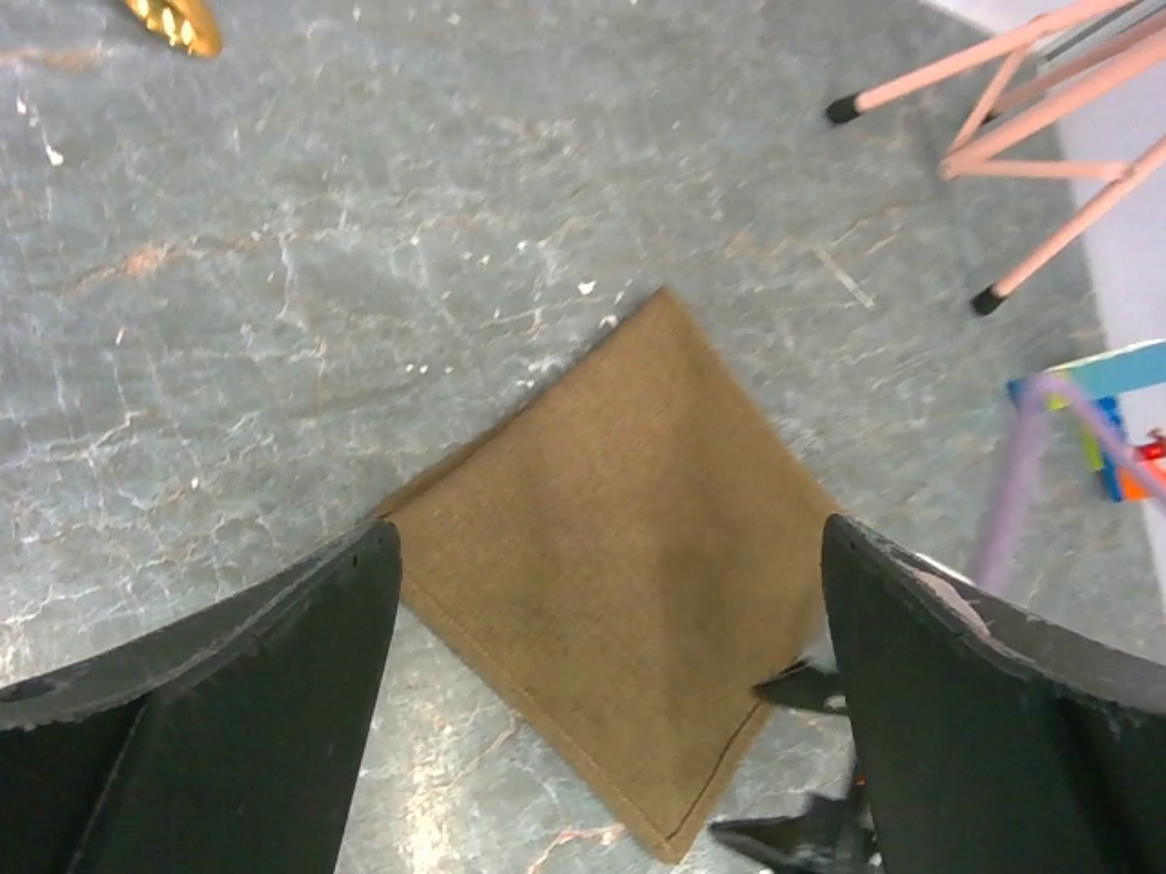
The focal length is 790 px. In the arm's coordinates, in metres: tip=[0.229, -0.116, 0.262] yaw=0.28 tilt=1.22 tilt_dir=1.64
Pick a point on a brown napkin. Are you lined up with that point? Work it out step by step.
Brown napkin: at (613, 528)
Going straight down, the gripper lands at: (335, 613)
Offset right in the image ~ 0.147 m
Offset up in the image ~ 0.051 m
Image right, in the arm's axes = (cos(yaw), sin(yaw)) = (cos(0.28), sin(0.28)) = (0.961, 0.276)
Image up, in the arm's axes = (-sin(yaw), cos(yaw)) = (-0.276, 0.961)
Move = offset right * image right + offset up * image up = 0.147 * (0.961, 0.276) + 0.051 * (-0.276, 0.961) = (0.127, 0.090) m
Target = tip + move = (0.229, -0.116) + (0.127, 0.090) = (0.356, -0.026) m
Distance to move = sqrt(0.127**2 + 0.090**2) = 0.156 m
Lined up (within 0.02 m)? 0.156 >= 0.02, so no
